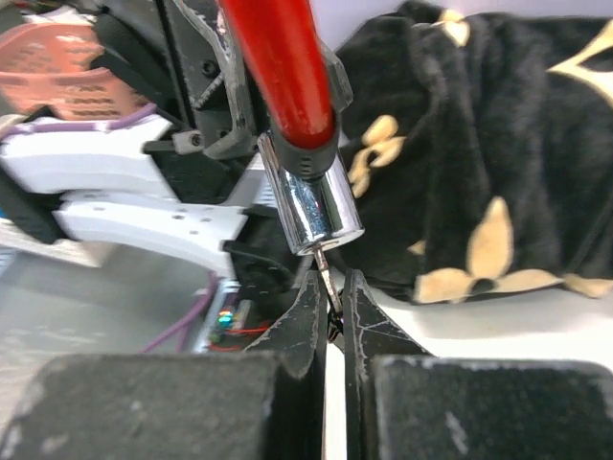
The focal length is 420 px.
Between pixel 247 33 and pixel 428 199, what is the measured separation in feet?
1.236

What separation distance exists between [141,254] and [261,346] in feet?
1.890

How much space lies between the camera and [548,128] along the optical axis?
0.380m

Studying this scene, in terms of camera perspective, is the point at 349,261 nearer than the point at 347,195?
No

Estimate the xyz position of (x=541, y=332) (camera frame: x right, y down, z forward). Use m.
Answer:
(0.270, 0.117, 0.451)

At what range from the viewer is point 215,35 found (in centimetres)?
15.1

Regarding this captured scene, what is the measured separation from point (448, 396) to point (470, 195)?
1.266 ft

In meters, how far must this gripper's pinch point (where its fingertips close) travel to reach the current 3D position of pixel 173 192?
0.247

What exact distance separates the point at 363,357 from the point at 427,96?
0.402 metres

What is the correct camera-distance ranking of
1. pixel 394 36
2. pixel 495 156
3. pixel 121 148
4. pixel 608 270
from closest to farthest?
pixel 121 148, pixel 495 156, pixel 608 270, pixel 394 36

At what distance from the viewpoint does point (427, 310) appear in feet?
1.608

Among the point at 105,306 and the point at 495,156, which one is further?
the point at 105,306

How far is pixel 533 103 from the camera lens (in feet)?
1.258

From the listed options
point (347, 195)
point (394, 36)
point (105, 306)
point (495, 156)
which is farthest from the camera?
point (105, 306)

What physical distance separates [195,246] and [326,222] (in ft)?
1.041

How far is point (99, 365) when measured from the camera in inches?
1.41

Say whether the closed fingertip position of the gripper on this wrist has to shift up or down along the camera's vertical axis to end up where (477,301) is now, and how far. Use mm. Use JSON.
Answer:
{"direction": "down", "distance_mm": 70}

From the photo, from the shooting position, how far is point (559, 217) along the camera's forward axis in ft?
1.253

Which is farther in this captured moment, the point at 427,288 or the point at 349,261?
the point at 349,261

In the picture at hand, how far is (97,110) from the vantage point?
712 millimetres

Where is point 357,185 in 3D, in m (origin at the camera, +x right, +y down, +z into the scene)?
(0.060, -0.051, 0.474)

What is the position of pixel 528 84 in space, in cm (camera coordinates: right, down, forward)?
(21.7, -14.2, 38.6)

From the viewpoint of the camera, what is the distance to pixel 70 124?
397 mm

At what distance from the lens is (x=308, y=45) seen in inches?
2.59

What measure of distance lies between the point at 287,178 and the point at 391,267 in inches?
14.04

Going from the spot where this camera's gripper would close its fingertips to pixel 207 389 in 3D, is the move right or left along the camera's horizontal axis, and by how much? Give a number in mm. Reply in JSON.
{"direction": "left", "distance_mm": 19}

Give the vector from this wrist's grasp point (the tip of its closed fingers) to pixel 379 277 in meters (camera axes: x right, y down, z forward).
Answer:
(0.075, 0.038, 0.330)
